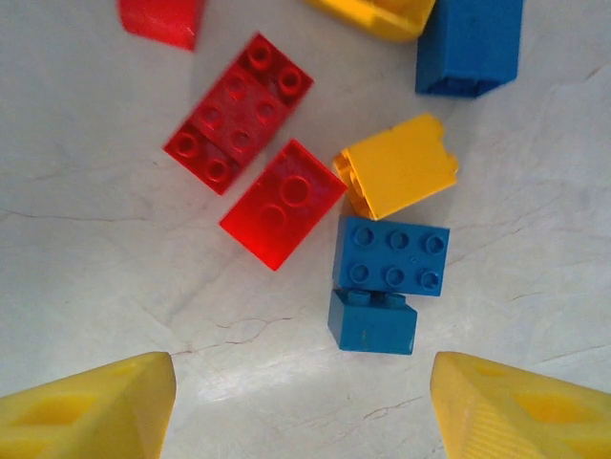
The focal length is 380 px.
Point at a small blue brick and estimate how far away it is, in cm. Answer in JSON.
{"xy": [372, 322], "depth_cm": 15.6}
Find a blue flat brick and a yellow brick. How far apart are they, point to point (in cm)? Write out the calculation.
Blue flat brick: at (392, 255), depth ≈ 16.7 cm
Yellow brick: at (397, 163), depth ≈ 15.2 cm
Gap across the image ≈ 3.8 cm
Depth gap = 16.7 - 15.2 = 1.5 cm
Distance = √(gap across the image² + depth gap²) = √(3.8² + 1.5²) = 4.1 cm
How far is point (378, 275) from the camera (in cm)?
16.7
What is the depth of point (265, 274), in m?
0.182
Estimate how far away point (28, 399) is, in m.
0.067
